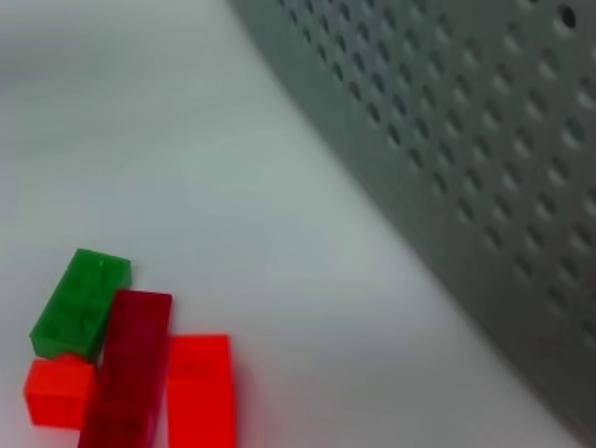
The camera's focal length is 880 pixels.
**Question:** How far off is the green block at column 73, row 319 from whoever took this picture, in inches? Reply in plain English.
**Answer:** The green block at column 73, row 319 lies at roughly 9 inches from the camera.

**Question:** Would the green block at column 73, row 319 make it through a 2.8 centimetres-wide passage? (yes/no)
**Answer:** Yes

